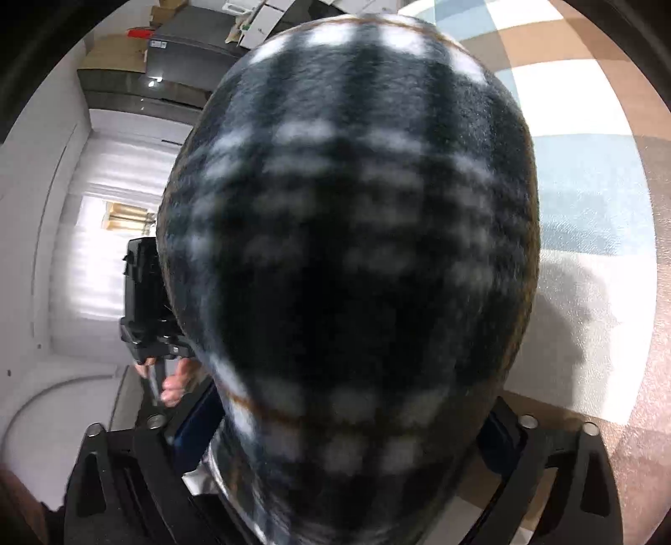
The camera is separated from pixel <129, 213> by 2.11m.
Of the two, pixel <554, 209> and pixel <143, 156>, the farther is pixel <143, 156>.
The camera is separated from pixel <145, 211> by 2.23m.
